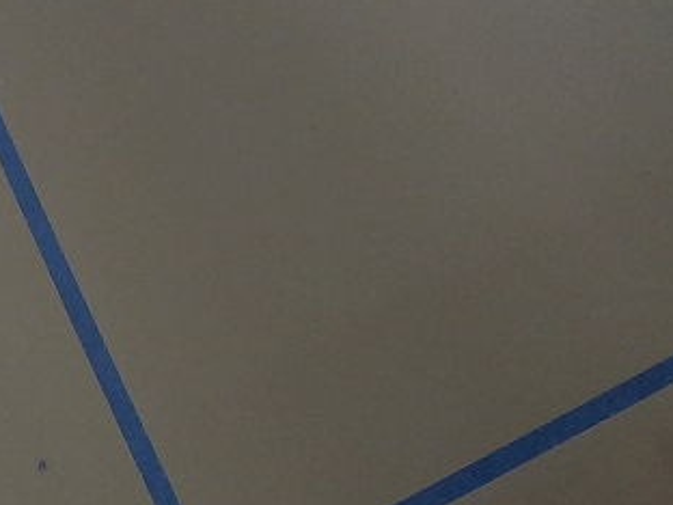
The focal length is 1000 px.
1. Need depth of the spot at (540, 42) from the camera. [millimeters] Format: JSON
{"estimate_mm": 490}
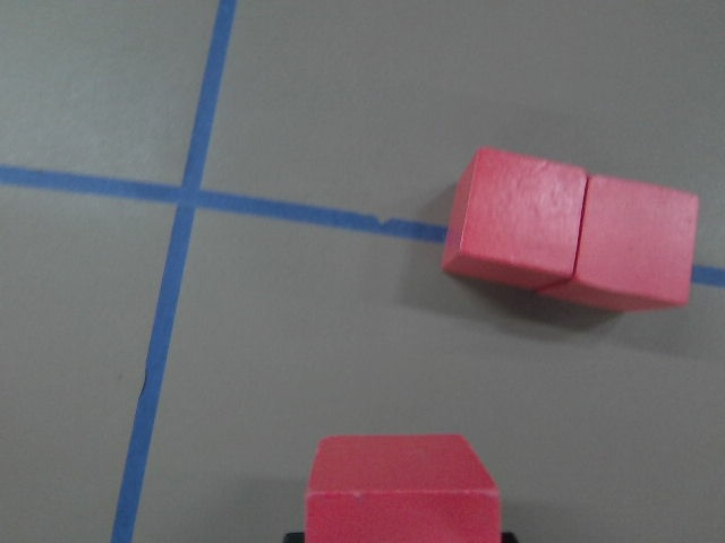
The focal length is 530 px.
2. Need depth of the spot at (580, 462) from the camera. [millimeters] Format: JSON
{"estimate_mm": 257}
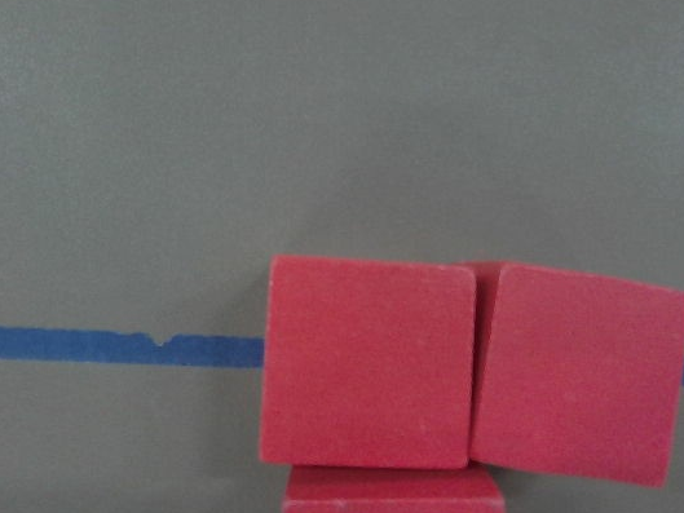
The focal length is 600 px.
3. Need depth of the spot at (451, 372) from the camera. [millimeters] Format: JSON
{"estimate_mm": 148}
